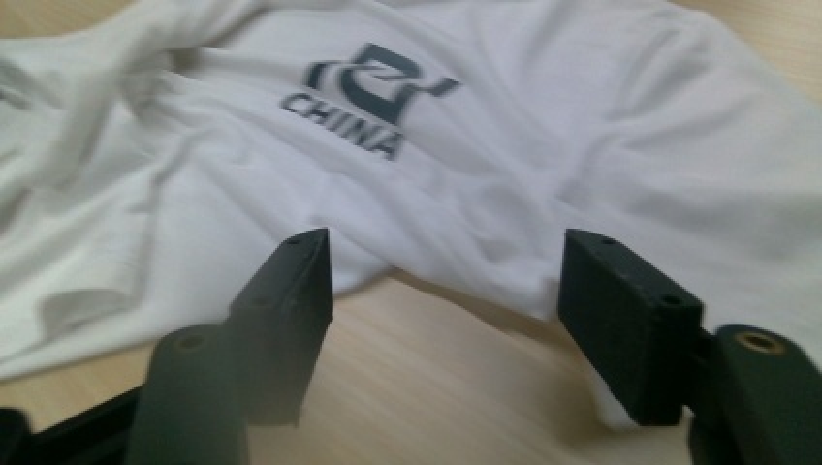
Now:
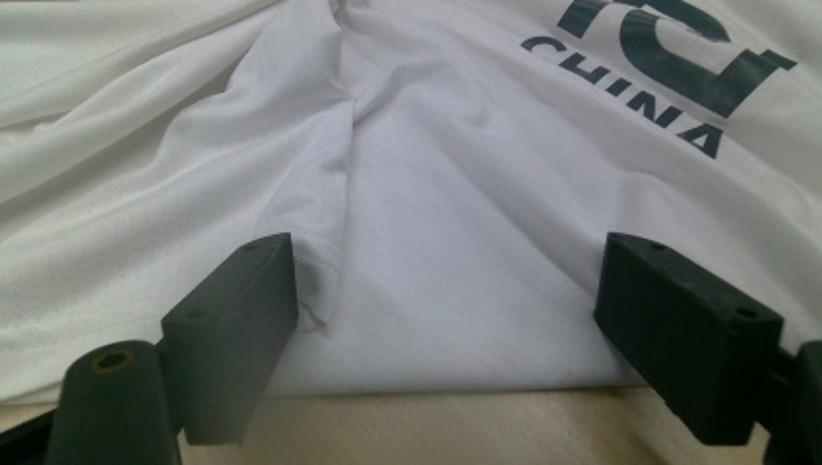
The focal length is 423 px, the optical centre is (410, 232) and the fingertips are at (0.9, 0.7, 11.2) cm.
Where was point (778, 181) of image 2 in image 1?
[427, 164]
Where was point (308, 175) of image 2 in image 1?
[118, 217]
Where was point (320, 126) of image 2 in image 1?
[130, 185]
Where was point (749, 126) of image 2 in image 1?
[412, 133]
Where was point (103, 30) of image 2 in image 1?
out of view
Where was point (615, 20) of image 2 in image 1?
[332, 75]
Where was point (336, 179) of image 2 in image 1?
[139, 217]
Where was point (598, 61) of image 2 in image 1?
[334, 103]
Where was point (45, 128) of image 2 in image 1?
out of view
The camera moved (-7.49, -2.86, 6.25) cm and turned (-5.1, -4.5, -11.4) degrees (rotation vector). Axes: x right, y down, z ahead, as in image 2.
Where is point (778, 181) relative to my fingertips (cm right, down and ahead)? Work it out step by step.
Same point in image 1: (427, 164)
Lens distortion: small
Without the rotation = (427, 164) rotated by (5.1, 4.5, 11.4) degrees = (478, 132)
Disparity in x = 478 - 778 = -300 px
Pixels from centre = 478 - 410 = 68 px
Depth = (focal length * move right - pixels from centre * move ahead) / disparity = (423 * (-7.49) - 68 * 6.25) / (-300) = (-3168.27 - 425) / (-300) = -3593.27 / (-300) = 12.0 cm
Right of the camera ≈ 10.6 cm
Down from the camera ≈ -1.5 cm
From the fingertips = (right, down, depth) - fingertips = (10.6, -1.5, 12.0) - (0.9, 0.7, 11.2) = (9.7, -2.2, 0.8) cm
Between the fingers? no
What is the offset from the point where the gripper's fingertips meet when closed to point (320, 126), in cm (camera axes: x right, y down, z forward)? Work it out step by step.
Same point in image 1: (130, 185)
Lens distortion: small
Without the rotation = (130, 185) rotated by (5.1, 4.5, 11.4) degrees = (188, 100)
Disparity in x = 188 - 320 = -132 px
Pixels from centre = 188 - 410 = -222 px
Depth = (focal length * move right - pixels from centre * move ahead) / disparity = (423 * (-7.49) - (-222) * 6.25) / (-132) = (-3168.27 - (-1387.5)) / (-132) = -1780.77 / (-132) = 13.5 cm
Right of the camera = (x - centre x) * depth / focal length = (320 - 410) * 13.5 / 423 = -2.9 cm
Down from the camera = (y - centre y) * depth / focal length = (126 - 232) * 13.5 / 423 = -3.4 cm
From the fingertips = (right, down, depth) - fingertips = (-2.9, -3.4, 13.5) - (0.9, 0.7, 11.2) = (-3.8, -4.1, 2.3) cm
Between the fingers? no
